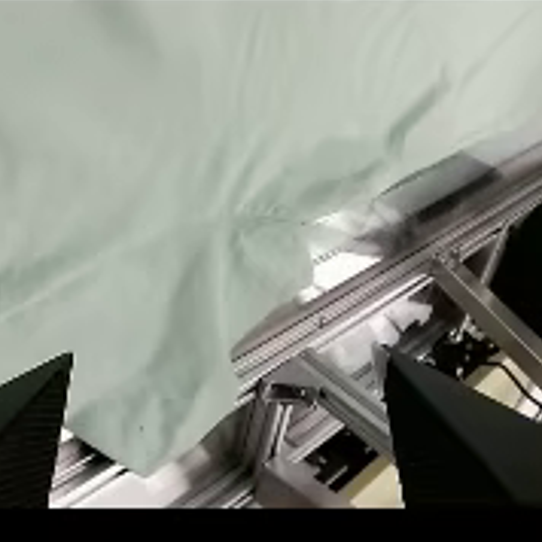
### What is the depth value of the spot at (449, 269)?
591 millimetres

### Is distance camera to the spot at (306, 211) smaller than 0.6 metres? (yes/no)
Yes

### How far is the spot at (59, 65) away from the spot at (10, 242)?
70 millimetres

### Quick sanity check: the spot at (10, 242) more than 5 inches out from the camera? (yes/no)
Yes

